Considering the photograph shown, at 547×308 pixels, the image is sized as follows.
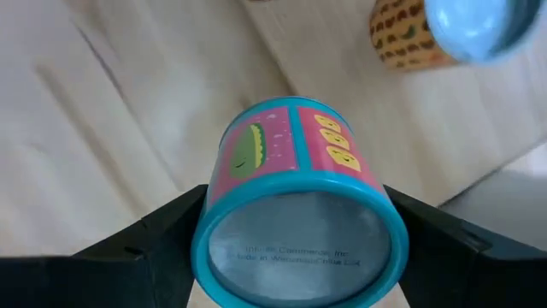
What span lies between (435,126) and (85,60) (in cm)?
27.5

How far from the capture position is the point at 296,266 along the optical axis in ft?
0.292

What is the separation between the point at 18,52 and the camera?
0.698 ft

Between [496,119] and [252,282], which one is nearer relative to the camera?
[252,282]

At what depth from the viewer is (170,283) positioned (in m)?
0.073

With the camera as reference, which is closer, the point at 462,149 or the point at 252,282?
the point at 252,282

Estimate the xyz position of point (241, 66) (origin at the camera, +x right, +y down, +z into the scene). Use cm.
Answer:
(-2.4, -7.3, 22.9)

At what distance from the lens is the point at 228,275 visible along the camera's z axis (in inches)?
3.51

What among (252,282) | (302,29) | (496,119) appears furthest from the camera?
(496,119)

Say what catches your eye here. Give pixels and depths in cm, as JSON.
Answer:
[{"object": "orange-patterned can", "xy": [402, 39], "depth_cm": 16.1}]

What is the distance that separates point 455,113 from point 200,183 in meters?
0.210

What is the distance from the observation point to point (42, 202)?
0.763 ft

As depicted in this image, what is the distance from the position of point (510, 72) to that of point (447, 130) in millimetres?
63

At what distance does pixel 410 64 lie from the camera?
0.574 feet

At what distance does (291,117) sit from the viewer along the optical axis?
0.093 m

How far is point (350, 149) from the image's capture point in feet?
0.280

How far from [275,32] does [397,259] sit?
16.0cm

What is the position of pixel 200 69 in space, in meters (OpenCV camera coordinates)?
(-0.057, -0.070, 0.227)
